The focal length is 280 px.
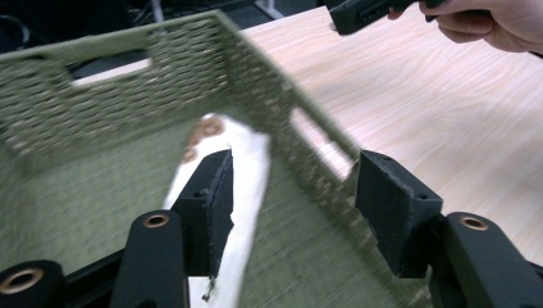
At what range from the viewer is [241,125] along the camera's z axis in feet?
1.175

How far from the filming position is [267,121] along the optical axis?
1.045 ft

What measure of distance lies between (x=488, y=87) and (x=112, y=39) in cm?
54.2

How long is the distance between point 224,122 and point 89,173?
0.525 ft

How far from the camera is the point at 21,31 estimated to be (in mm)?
1236

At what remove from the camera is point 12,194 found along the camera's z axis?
0.860ft

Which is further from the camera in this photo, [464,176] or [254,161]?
[464,176]

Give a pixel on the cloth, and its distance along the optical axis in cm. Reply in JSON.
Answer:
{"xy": [251, 168], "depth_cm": 30.4}

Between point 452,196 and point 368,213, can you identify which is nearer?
point 368,213

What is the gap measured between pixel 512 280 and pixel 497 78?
1.827 ft

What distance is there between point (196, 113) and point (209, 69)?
5.9cm

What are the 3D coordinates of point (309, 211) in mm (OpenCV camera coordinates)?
(39, 60, 292)

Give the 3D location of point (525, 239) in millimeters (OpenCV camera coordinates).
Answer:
(270, 90, 294)

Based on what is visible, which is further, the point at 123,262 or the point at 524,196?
the point at 524,196

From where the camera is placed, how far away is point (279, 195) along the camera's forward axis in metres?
0.301

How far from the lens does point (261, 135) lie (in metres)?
0.335

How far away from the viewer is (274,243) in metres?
0.270

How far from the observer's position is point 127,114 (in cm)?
34.3
